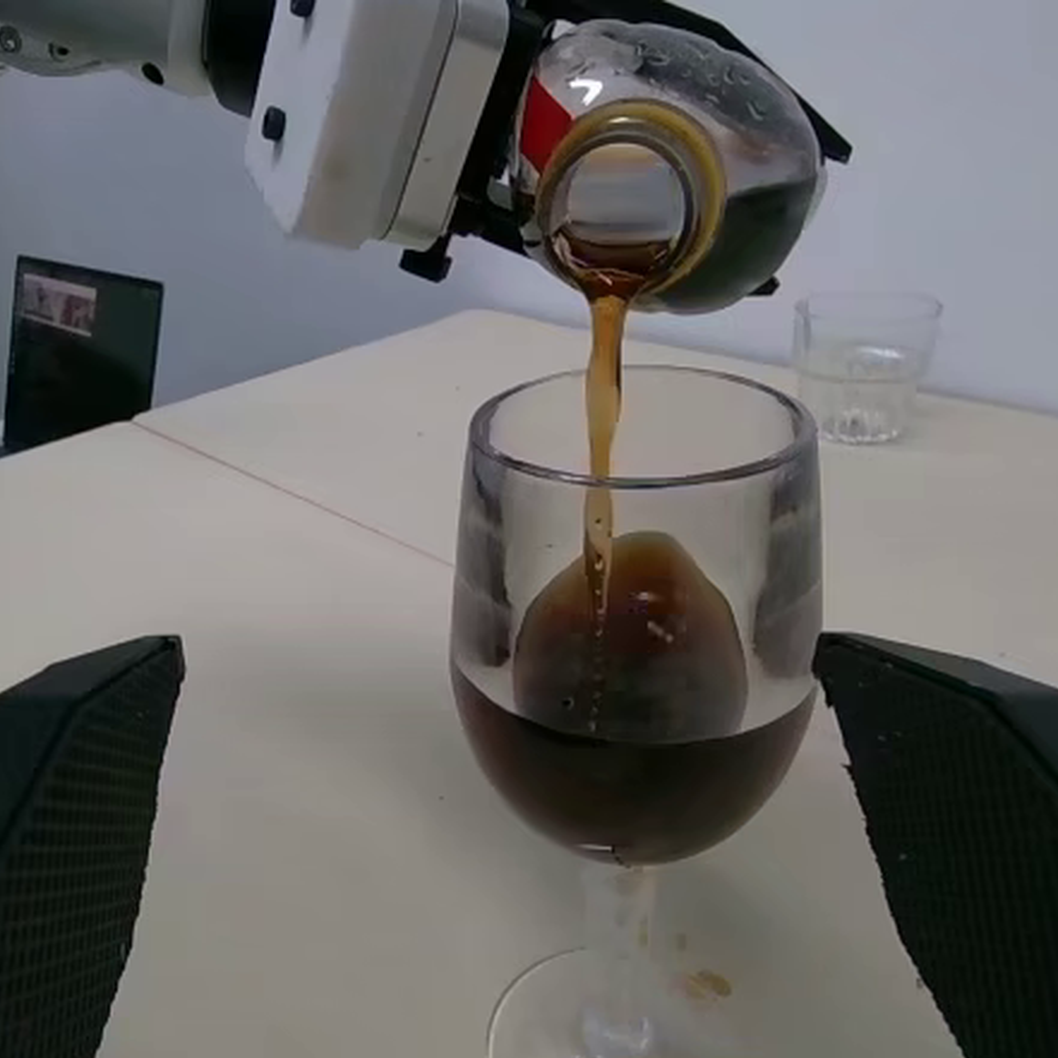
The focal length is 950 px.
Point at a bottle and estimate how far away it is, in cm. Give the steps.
Pixel: (665, 154)
Endpoints: (518, 120), (806, 219)
Apparent size = √((806 − 518)² + (219 − 120)²) = 305 px
Actual size ≈ 5.0 cm
Depth = focal length × actual size / apparent size = 950 × 5.0 / 305 = 15.6 cm
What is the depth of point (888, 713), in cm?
8.8
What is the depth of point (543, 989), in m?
0.26
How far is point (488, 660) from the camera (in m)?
0.18
